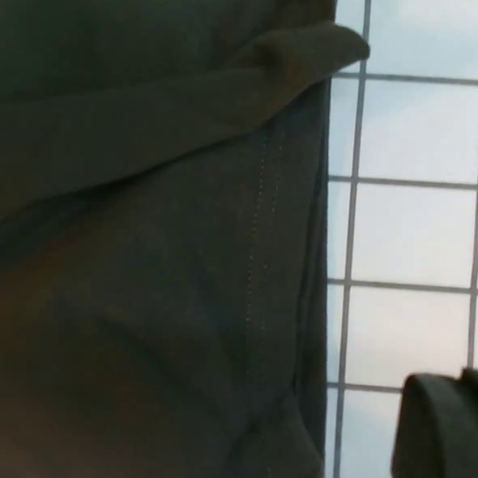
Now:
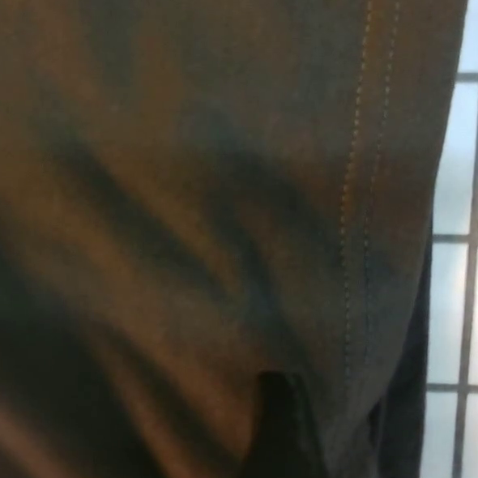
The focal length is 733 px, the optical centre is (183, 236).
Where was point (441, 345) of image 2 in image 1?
[335, 351]
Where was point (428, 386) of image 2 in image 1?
[326, 380]
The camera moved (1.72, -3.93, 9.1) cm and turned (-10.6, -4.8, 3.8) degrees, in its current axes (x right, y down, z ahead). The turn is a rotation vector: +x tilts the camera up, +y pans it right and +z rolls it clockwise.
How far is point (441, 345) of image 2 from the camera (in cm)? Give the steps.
In image 1: (335, 351)
Lens distortion: small
With the camera's turn undone = (335, 351) rotated by (10.6, 4.8, -3.8) degrees = (401, 203)
Parallax in y = 203 − 345 = -142 px
Pixels from centre = 203 − 236 = -33 px
Depth = (focal length × move down − pixels from centre × move ahead) / parallax = (733 × (-3.93) − (-33) × 9.1) / (-142) = (-2880.69 − (-300.3)) / (-142) = -2580.39 / (-142) = 18.2 cm
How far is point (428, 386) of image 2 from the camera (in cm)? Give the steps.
In image 1: (326, 380)
Lens distortion: small
With the camera's turn undone = (326, 380) rotated by (10.6, 4.8, -3.8) degrees = (393, 232)
Parallax in y = 232 − 386 = -154 px
Pixels from centre = 232 − 236 = -4 px
Depth = (focal length × move down − pixels from centre × move ahead) / parallax = (733 × (-3.93) − (-4) × 9.1) / (-154) = (-2880.69 − (-36.4)) / (-154) = -2844.29 / (-154) = 18.5 cm
